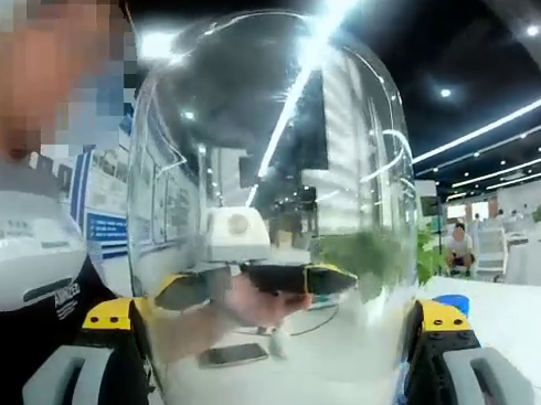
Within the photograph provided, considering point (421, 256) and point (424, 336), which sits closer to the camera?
point (424, 336)

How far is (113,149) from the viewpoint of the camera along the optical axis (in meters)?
1.97

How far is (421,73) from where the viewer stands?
6.643 ft

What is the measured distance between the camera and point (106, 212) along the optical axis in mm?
1887

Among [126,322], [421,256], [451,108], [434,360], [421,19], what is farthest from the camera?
[451,108]

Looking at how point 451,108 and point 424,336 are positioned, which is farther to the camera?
point 451,108

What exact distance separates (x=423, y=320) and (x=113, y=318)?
5.06 inches

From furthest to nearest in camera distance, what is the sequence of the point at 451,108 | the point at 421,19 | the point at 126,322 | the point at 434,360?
1. the point at 451,108
2. the point at 421,19
3. the point at 126,322
4. the point at 434,360

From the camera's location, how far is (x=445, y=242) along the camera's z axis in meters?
3.12

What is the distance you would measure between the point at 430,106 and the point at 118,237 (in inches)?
169.40

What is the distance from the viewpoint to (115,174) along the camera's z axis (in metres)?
2.07

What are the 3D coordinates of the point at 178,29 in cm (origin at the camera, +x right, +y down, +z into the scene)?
(-91.9, -166.6, 167.7)

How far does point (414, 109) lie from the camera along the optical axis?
2.70 m

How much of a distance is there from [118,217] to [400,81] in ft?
11.94

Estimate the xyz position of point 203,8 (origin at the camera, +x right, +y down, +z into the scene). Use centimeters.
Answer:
(-61.4, -170.7, 147.3)

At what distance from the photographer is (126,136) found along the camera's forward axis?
7.353 ft

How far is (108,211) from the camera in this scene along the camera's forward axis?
193.2 centimetres

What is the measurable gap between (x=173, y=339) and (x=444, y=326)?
0.344ft

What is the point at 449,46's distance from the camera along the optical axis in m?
1.49

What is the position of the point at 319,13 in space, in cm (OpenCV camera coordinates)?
(42.4, -165.9, 152.9)

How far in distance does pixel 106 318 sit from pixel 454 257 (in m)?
4.28

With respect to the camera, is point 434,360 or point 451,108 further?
point 451,108

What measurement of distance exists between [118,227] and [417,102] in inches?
159.54
